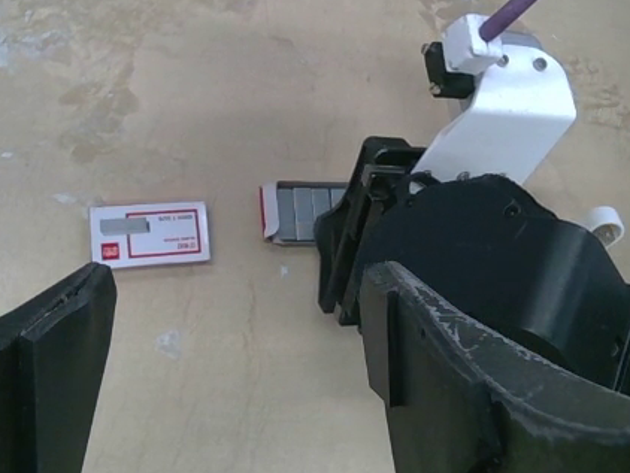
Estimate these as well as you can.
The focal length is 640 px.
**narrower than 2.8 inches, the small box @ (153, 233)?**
yes

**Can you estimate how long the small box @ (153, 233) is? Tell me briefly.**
Maybe 2.7 inches.

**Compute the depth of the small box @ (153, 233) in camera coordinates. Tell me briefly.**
Approximately 14.9 inches.

